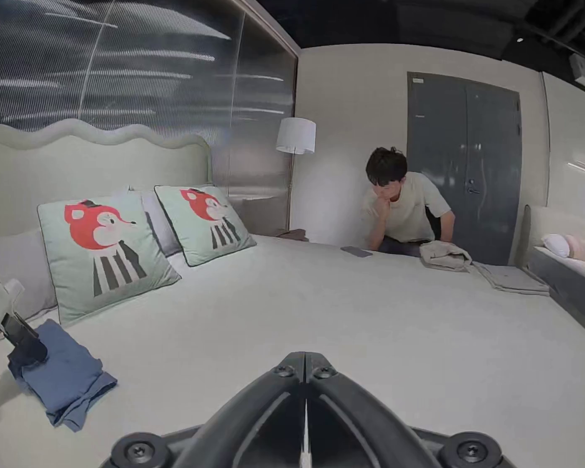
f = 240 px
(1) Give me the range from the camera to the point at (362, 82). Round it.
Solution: 239 cm
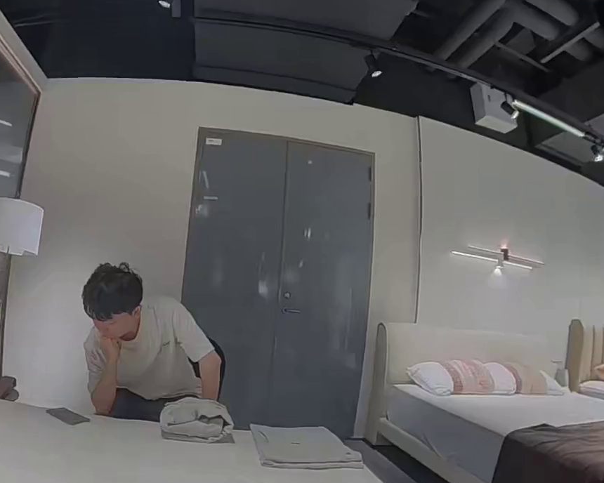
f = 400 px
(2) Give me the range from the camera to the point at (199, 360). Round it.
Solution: 136 cm
